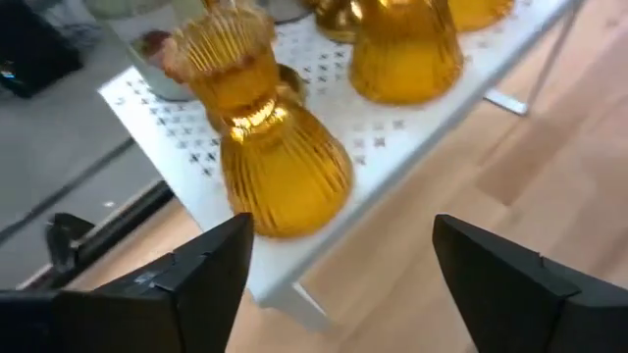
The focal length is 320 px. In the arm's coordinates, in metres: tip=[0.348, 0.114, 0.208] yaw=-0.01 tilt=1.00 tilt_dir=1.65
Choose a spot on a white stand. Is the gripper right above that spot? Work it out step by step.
White stand: pixel (412, 132)
Spot straight below the gripper: (363, 342)
Error right in the picture: about 0.039 m
Error up in the picture: about 0.075 m
Picture right, in the arm's axes = (cos(yaw), sin(yaw)) = (cos(-0.01), sin(-0.01)) = (1.000, -0.010)
Picture up, in the arm's axes = (-sin(yaw), cos(yaw)) = (0.010, 1.000)
Move = error right * picture right + error up * picture up = 0.039 * (1.000, -0.010) + 0.075 * (0.010, 1.000) = (0.040, 0.075) m
Goal = tip + move = (0.348, 0.114) + (0.040, 0.075) = (0.388, 0.189) m
Length of the move = sqrt(0.040^2 + 0.075^2) = 0.085 m
Lined up (within 0.02 m)? 0.085 >= 0.02, so no
